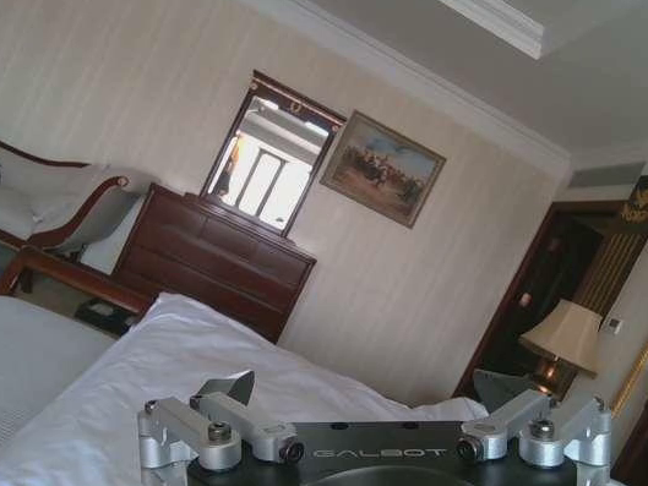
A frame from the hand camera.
Prompt: For this image, determine the depth of the spot at pixel (444, 299). (Unit: cm)
Response: 364

Prompt: does the camera sit more than 470 cm from the spot at pixel (382, 235)
Response: no

Prompt: For this image, determine the depth of the spot at pixel (265, 9). (Unit: cm)
Response: 337

Prompt: Let me check the distance from the spot at pixel (382, 235) to the spot at pixel (572, 236). (Unit: cm)
Response: 138

Prompt: Quick one: depth of the spot at pixel (437, 307)? (Unit: cm)
Response: 364

Prompt: What's the distance between the spot at pixel (265, 9) and the spot at pixel (437, 307)? (Unit: cm)
Response: 245

